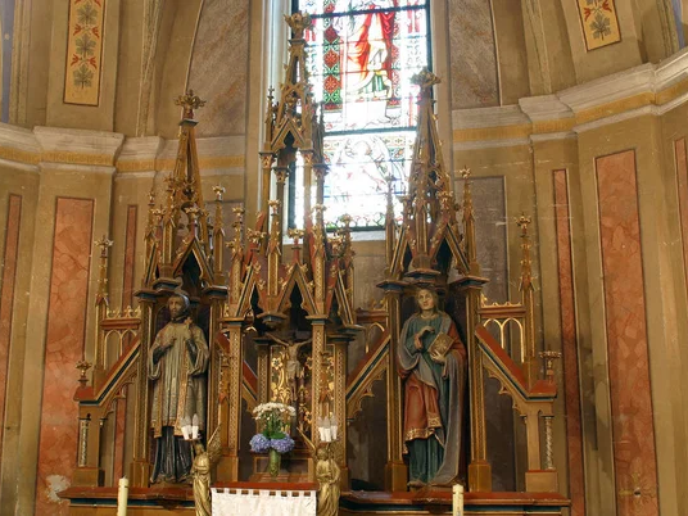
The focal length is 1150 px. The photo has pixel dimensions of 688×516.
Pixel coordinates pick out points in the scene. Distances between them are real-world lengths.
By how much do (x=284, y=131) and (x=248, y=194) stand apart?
213 cm

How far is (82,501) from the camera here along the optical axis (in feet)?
36.6

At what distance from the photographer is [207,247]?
1188 cm

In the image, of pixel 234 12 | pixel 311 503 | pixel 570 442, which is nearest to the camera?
pixel 311 503

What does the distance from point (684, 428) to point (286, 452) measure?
3.83 metres

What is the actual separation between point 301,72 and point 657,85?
3.72 meters

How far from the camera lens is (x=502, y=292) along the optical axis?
12823 mm

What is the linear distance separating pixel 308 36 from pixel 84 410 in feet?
18.9

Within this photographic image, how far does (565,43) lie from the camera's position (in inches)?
517

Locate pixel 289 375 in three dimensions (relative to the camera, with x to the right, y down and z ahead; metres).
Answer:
(-0.54, 1.16, 11.35)

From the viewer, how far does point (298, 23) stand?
11.9 meters

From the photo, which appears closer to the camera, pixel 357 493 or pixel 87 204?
pixel 357 493

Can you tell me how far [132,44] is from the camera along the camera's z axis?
45.9ft

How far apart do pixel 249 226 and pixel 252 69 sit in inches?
79.1

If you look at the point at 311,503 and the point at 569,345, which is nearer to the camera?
the point at 311,503

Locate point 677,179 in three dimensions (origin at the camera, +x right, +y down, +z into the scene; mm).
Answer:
(3375, -800, 11624)

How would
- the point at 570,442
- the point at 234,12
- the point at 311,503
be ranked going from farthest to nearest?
the point at 234,12 > the point at 570,442 > the point at 311,503

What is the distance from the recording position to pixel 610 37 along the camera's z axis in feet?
40.9

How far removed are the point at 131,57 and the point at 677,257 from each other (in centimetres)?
684

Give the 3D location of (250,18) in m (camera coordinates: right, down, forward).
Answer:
(-1.16, -2.98, 14.37)

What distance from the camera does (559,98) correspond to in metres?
12.8

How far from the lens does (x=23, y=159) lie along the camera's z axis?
1322 cm
